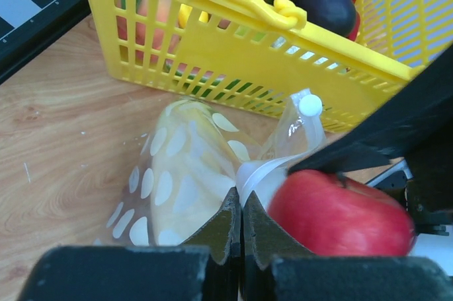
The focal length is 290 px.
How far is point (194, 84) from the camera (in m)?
0.345
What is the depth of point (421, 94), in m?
0.128
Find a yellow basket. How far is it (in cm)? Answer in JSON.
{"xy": [221, 62], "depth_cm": 28.2}
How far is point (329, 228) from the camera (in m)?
0.125
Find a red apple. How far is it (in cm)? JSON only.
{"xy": [348, 221], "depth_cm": 12.5}
